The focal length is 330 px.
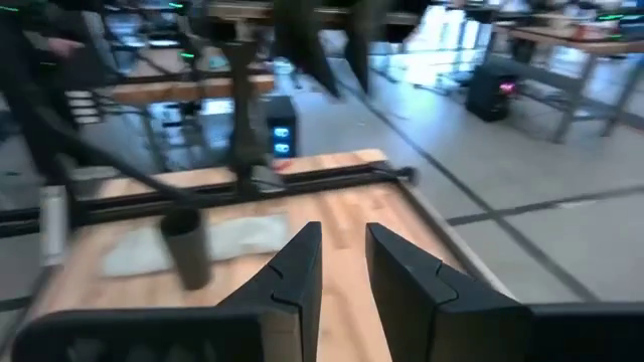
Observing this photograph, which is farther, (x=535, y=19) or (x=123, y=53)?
(x=535, y=19)

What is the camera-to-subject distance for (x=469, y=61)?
4417mm

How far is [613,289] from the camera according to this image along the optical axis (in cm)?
160.1

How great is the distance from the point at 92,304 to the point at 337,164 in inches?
24.29

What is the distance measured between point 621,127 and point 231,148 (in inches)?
164.46

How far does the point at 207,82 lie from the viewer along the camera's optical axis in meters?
1.61

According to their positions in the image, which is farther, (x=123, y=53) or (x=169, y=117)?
(x=169, y=117)

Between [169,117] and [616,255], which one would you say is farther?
[169,117]

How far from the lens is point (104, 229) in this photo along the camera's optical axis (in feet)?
2.27

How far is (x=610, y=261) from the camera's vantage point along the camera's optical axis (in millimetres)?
1757

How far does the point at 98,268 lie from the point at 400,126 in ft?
10.16

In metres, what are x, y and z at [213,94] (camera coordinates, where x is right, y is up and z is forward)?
(-0.528, 0.423, 1.621)

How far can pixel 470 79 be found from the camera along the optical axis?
3.63 metres

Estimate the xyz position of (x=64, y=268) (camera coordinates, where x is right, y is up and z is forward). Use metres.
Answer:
(-0.471, -0.165, 0.599)

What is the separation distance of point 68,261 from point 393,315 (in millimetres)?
735

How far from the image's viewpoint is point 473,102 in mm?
3618

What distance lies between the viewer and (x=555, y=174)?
2534 millimetres
